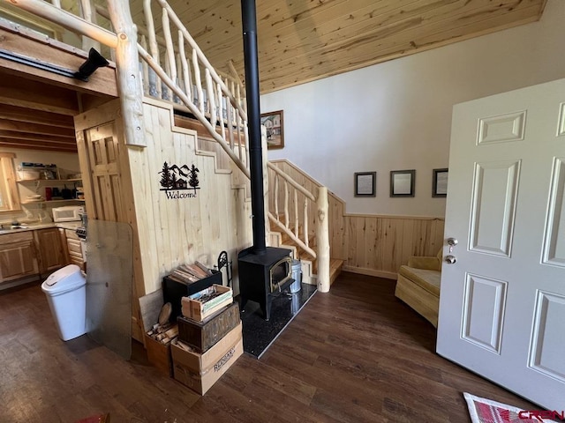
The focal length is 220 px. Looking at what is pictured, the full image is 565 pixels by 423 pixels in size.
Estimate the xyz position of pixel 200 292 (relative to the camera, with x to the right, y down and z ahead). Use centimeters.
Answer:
(-71, 70, 187)

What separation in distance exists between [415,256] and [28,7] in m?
4.13

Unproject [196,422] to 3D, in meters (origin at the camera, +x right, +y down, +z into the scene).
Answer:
(-0.55, 1.35, 1.38)

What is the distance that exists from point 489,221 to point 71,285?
12.0ft

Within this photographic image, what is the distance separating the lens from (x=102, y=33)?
4.95 feet

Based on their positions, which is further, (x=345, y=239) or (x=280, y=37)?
(x=345, y=239)

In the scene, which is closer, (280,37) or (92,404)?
(92,404)

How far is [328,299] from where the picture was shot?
2.82 m

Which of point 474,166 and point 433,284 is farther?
point 433,284

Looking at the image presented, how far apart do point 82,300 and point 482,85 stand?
521 cm

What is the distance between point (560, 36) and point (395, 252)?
9.41 feet

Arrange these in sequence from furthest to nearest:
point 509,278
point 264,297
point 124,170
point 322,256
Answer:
point 322,256 > point 264,297 > point 124,170 > point 509,278

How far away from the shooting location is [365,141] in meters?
3.39

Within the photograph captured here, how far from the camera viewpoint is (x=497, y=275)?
151 centimetres

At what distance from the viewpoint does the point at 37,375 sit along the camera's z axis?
177 centimetres

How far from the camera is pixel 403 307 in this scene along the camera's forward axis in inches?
102

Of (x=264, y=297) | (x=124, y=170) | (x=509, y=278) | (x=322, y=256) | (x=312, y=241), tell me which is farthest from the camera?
(x=312, y=241)

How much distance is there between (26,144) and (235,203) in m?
3.85

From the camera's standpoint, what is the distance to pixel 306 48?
3133 mm

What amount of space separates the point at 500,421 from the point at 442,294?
76 centimetres

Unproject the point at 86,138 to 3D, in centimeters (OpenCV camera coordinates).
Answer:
(-191, -71, 210)

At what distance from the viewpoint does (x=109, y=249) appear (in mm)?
2057

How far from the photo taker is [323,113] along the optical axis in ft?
12.0
